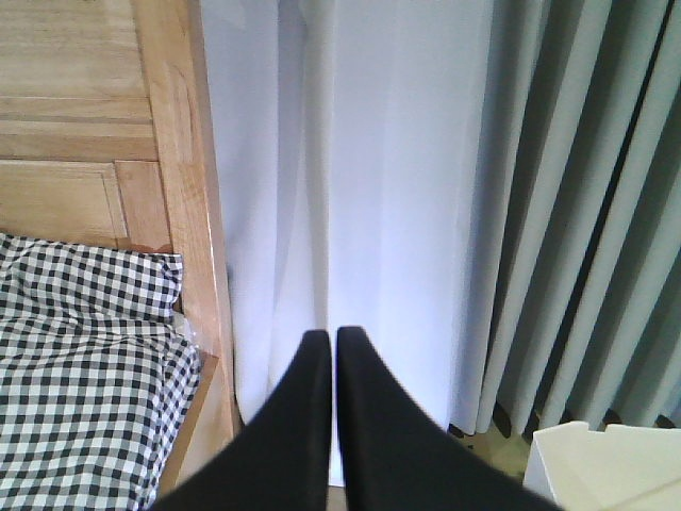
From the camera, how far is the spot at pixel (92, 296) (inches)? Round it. approx. 30 in
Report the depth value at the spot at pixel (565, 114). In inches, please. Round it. approx. 34 in
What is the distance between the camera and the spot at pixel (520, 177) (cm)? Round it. approx. 94 cm
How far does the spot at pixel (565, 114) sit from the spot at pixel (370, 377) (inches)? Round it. approx. 34 in
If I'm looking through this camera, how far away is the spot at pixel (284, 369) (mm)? approx. 946 mm
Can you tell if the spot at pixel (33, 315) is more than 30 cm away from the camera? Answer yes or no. yes
